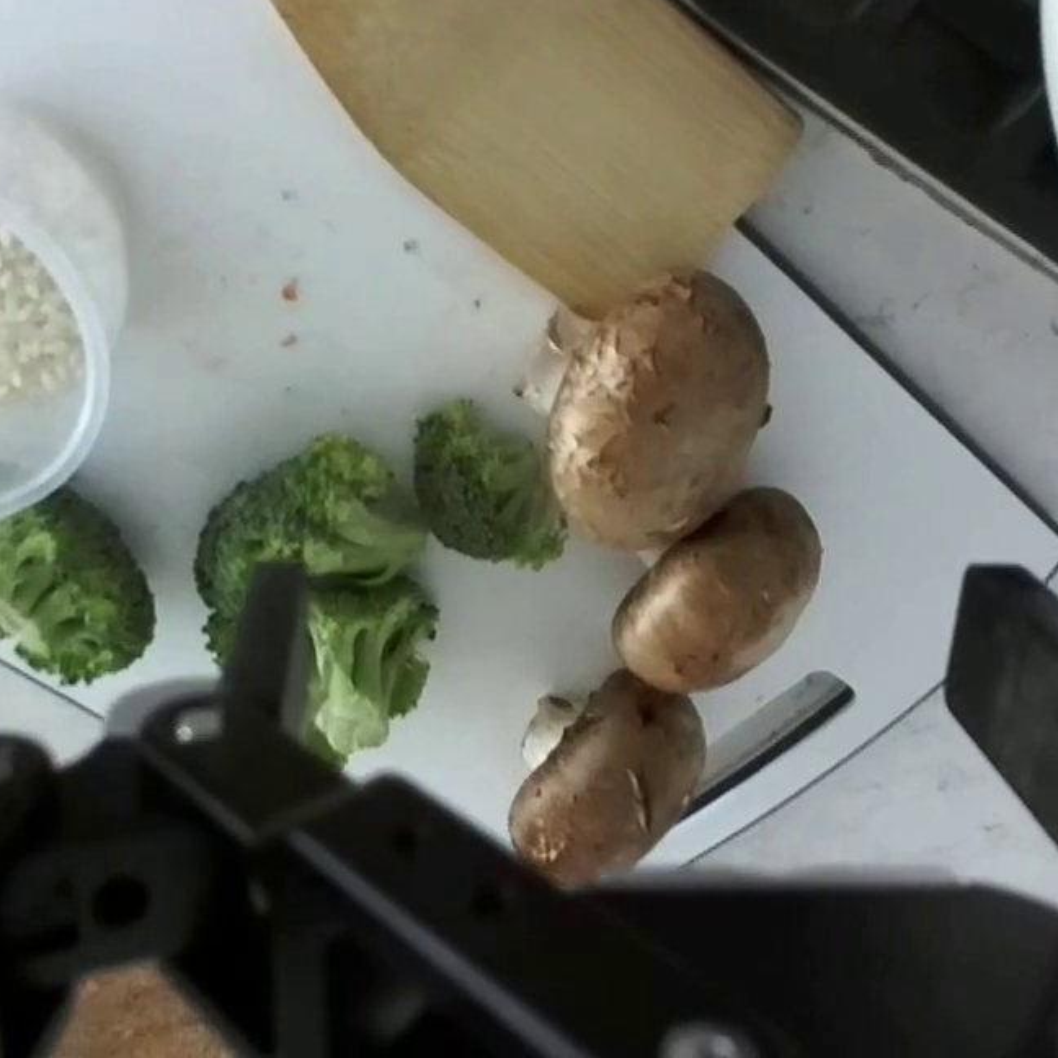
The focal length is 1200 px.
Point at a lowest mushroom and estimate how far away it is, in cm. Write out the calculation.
Location: (598, 802)
Edge pixels: (558, 742), (668, 826)
Apparent size = sqrt((668 - 558)^2 + (826 - 742)^2) = 138 px
Actual size: about 3.4 cm
Distance from the camera = focal length * actual size / apparent size = 1200 * 3.4 / 138 = 29.6 cm
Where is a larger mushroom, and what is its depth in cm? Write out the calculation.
Location: (657, 402)
Edge pixels: (547, 460), (767, 369)
Apparent size = sqrt((767 - 547)^2 + (460 - 369)^2) = 238 px
Actual size: about 4.8 cm
Distance from the camera = focal length * actual size / apparent size = 1200 * 4.8 / 238 = 24.2 cm
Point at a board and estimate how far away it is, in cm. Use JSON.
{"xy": [330, 312], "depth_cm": 26.7}
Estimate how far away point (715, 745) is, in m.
0.34
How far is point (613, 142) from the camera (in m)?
0.24
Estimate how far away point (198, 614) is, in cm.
31.3
